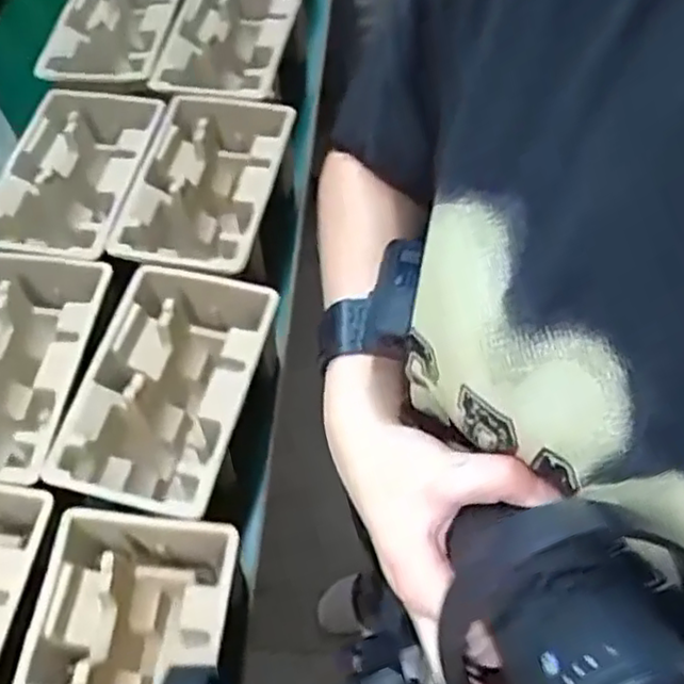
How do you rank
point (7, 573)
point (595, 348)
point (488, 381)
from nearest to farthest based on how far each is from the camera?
1. point (595, 348)
2. point (488, 381)
3. point (7, 573)

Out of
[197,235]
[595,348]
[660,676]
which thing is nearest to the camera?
[660,676]

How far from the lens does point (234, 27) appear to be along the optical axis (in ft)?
2.988

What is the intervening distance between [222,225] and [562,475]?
615 mm

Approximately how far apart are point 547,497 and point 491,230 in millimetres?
116

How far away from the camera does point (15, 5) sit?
108.0 centimetres

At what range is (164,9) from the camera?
0.897 meters

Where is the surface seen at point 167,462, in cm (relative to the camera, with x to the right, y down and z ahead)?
(-16.7, 11.6, 68.8)

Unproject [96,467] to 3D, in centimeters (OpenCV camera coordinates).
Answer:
(-21.6, 11.0, 63.2)

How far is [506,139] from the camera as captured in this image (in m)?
0.264

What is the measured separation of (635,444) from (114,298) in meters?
0.535

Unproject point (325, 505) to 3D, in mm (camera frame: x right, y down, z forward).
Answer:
(-35, 342, 1500)

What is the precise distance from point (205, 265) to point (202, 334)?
0.067 meters

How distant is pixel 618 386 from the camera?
25.5 cm

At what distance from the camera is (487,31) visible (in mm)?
262

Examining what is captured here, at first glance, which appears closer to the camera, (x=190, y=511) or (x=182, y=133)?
(x=190, y=511)

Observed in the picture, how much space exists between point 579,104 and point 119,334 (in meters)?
0.516

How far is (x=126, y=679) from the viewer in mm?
587

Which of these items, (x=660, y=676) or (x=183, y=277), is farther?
(x=183, y=277)

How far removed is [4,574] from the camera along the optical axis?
548 millimetres

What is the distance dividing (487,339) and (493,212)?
0.051 m

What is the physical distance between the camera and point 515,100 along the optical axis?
25.8 cm
